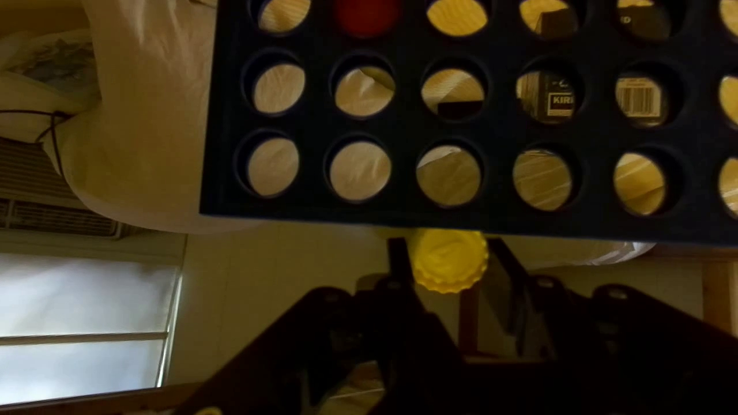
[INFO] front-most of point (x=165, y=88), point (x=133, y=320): Point (x=165, y=88)
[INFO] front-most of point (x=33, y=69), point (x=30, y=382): Point (x=33, y=69)
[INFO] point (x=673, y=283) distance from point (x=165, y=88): 147.3 centimetres
